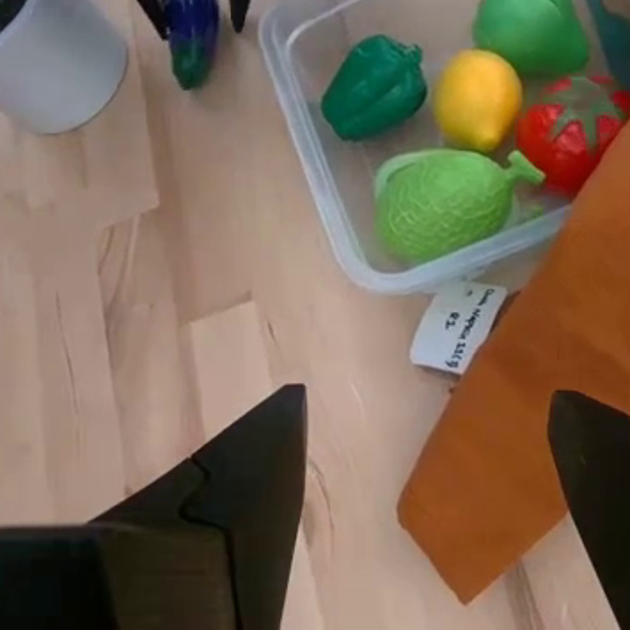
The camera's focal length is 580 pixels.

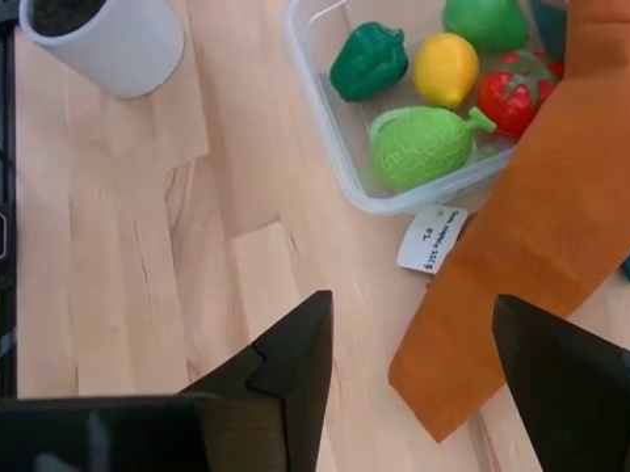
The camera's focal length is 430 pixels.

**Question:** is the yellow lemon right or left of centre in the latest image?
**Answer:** Right

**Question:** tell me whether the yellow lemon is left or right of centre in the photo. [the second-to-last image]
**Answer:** Right

